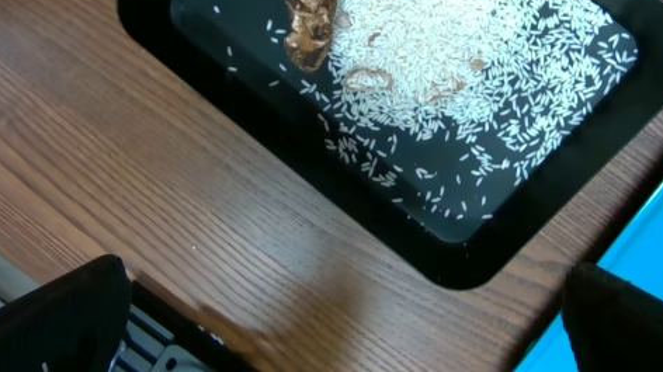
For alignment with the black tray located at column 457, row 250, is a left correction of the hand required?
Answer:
No
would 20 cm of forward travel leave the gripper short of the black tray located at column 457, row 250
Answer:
No
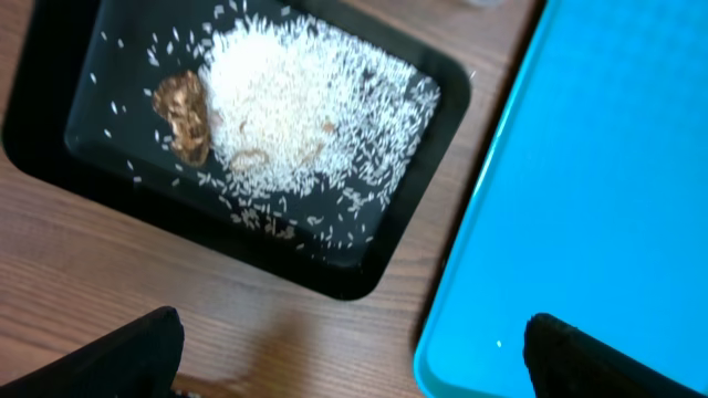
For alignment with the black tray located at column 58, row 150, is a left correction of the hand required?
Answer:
Yes
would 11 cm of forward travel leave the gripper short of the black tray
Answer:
Yes
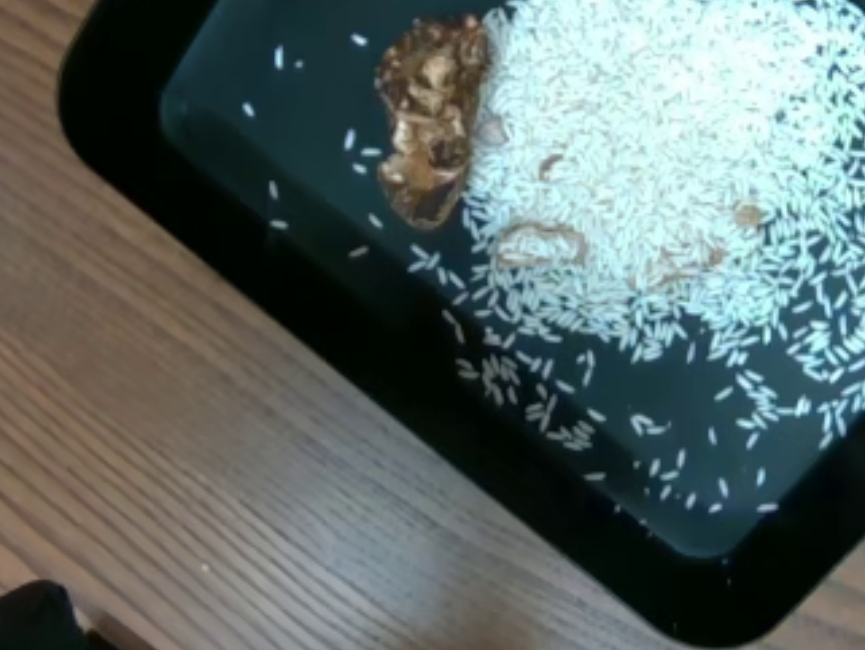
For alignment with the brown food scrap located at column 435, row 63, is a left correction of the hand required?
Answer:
Yes
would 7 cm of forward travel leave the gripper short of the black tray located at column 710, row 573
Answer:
Yes
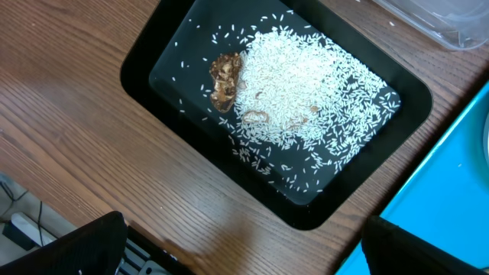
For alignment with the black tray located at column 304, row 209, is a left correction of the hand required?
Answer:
No
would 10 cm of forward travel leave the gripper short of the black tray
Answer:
Yes
